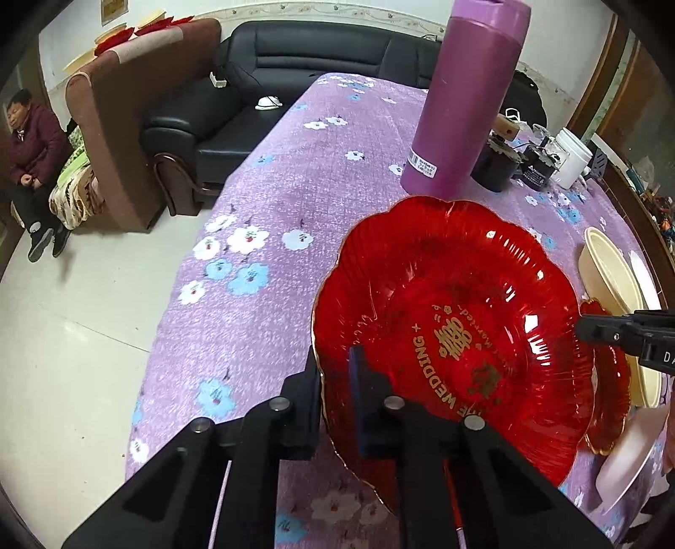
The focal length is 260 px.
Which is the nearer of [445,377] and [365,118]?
[445,377]

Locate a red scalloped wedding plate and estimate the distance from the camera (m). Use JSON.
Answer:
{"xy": [454, 338], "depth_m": 0.152}

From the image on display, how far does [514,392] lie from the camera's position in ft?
0.437

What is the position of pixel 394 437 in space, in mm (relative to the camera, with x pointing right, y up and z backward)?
(17, -45, -66)

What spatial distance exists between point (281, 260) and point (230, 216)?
0.194ft

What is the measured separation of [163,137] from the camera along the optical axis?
767 millimetres

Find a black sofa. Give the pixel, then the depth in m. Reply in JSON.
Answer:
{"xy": [252, 97], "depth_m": 0.994}

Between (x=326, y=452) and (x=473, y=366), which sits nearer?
(x=326, y=452)

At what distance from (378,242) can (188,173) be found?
3.703 feet

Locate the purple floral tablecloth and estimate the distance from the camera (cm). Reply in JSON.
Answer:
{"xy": [260, 202], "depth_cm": 19.0}

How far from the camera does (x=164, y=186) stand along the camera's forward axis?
3.247 ft

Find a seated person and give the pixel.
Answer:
(30, 159)

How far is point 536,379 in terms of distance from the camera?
0.431ft

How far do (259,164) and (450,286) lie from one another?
0.650 feet

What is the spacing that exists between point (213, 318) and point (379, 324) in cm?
10.0

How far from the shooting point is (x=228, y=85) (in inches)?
36.57

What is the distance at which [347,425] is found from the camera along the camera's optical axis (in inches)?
3.87

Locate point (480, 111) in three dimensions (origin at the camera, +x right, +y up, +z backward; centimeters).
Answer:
(11.4, 13.7, -14.8)

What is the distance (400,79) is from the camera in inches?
37.04

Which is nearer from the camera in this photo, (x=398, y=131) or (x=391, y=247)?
(x=391, y=247)

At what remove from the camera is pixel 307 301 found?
0.524 feet
